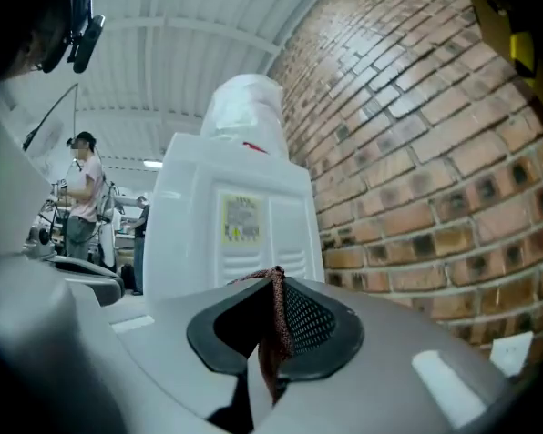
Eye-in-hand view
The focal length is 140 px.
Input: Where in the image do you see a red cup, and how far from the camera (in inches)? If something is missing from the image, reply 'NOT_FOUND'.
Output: NOT_FOUND
